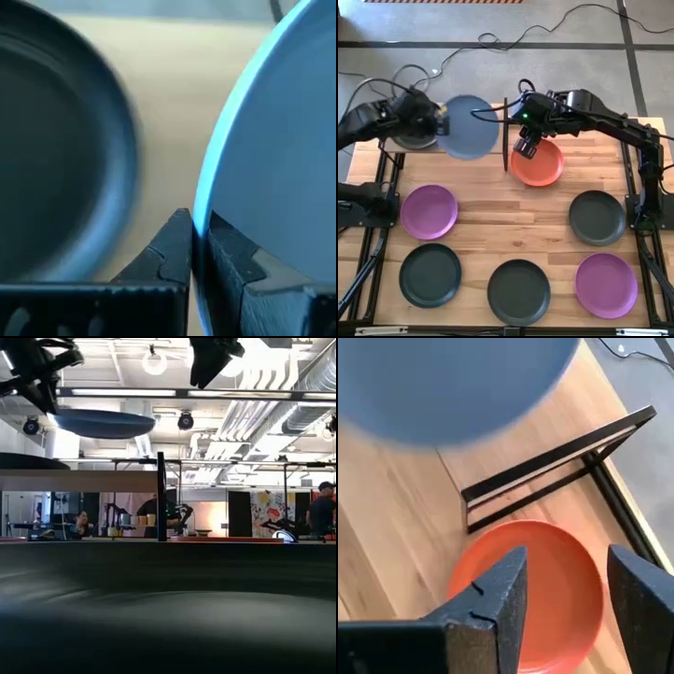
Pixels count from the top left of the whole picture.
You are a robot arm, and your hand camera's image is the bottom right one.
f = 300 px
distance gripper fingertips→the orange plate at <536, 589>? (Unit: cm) 30.6 centimetres.
